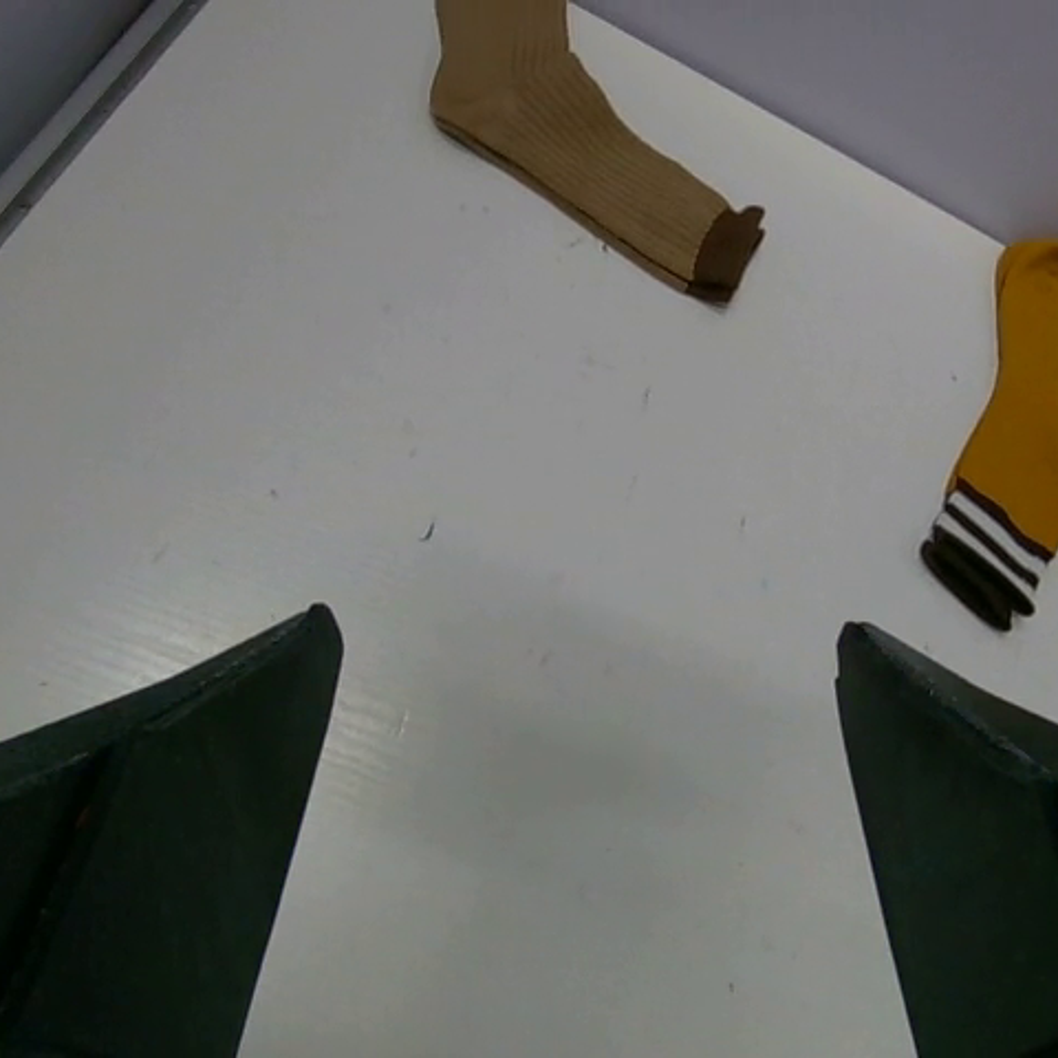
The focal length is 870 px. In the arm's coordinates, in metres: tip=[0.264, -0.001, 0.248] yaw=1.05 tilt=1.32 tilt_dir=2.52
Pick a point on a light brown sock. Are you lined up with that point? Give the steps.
Light brown sock: pixel (514, 93)
Going straight down, the gripper lands at: (393, 798)
Offset right in the image ≈ 0.017 m
Offset up in the image ≈ 0.384 m
Image right, in the arm's axes = (cos(yaw), sin(yaw)) = (cos(1.05), sin(1.05)) = (0.498, 0.867)
Image up, in the arm's axes = (-sin(yaw), cos(yaw)) = (-0.867, 0.498)
Move = offset right × image right + offset up × image up = 0.017 × (0.498, 0.867) + 0.384 × (-0.867, 0.498) = (-0.324, 0.206) m
Target = tip + move = (0.264, -0.001) + (-0.324, 0.206) = (-0.060, 0.205) m
Distance to move = √((-0.324)² + 0.206²) = 0.384 m
Lined up (within 0.02 m)? 0.384 ≥ 0.02, so no
